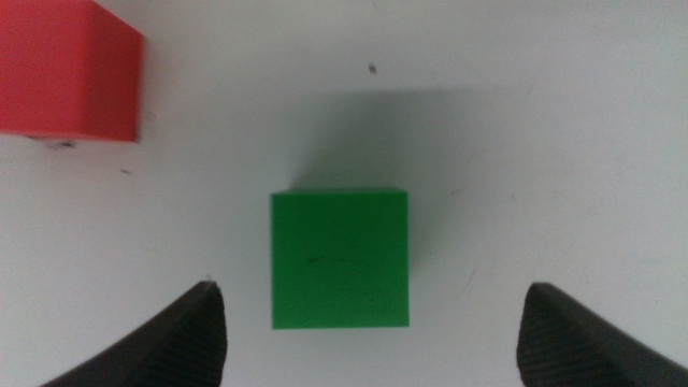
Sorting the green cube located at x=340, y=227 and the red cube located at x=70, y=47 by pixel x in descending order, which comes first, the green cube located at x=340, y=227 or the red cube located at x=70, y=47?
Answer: the green cube
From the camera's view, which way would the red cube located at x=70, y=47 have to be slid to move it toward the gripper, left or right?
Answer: right
